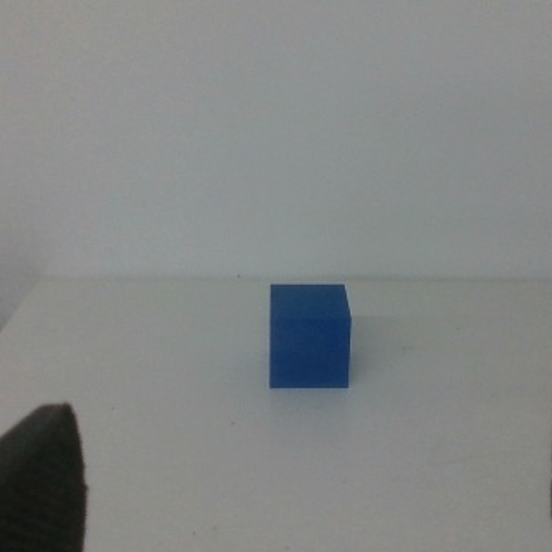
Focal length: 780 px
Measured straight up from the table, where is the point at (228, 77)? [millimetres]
169 millimetres
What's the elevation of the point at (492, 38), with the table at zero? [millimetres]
196 millimetres
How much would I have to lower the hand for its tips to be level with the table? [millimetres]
199 millimetres
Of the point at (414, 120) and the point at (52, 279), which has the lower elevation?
The point at (52, 279)
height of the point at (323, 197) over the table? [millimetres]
73 millimetres
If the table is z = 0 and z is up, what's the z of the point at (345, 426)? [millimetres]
0 millimetres
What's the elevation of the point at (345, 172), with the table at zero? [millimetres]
94 millimetres
